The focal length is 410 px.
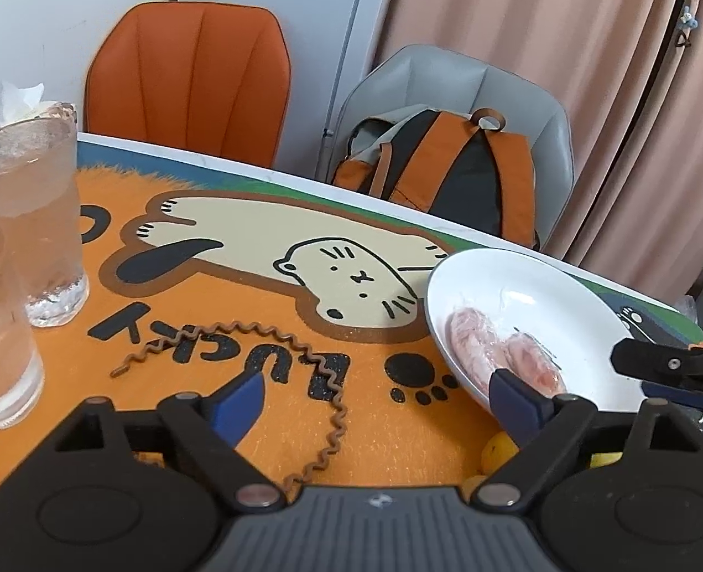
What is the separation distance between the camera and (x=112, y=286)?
0.280m

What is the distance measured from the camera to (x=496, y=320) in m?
0.338

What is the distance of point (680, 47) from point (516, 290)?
148.6cm

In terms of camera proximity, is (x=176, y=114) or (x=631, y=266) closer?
(x=176, y=114)

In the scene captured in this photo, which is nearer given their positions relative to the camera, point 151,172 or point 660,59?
point 151,172

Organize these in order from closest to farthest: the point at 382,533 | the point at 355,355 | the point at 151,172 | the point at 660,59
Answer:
the point at 382,533 < the point at 355,355 < the point at 151,172 < the point at 660,59

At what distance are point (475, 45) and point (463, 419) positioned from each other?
1.373 m

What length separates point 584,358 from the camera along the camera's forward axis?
1.063 ft

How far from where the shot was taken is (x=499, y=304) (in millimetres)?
350

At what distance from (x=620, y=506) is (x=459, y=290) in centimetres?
28.4

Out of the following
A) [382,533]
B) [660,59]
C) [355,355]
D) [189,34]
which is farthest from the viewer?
[660,59]

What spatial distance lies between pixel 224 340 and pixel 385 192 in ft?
1.493

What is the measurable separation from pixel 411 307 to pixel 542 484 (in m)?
0.282

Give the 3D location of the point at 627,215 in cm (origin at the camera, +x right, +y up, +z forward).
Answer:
(114.4, 29.2, 141.7)

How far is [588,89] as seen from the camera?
3.941ft

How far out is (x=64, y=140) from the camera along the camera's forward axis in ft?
0.603

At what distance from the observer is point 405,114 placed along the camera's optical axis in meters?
0.730

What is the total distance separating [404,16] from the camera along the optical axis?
118.3 cm

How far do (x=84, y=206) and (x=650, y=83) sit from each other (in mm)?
1726

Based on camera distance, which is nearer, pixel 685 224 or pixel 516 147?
pixel 516 147

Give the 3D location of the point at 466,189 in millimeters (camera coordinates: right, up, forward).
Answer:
(194, 164, 665)

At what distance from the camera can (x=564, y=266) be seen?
0.464m

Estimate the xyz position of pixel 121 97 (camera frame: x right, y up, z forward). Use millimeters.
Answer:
(-528, 417, 754)
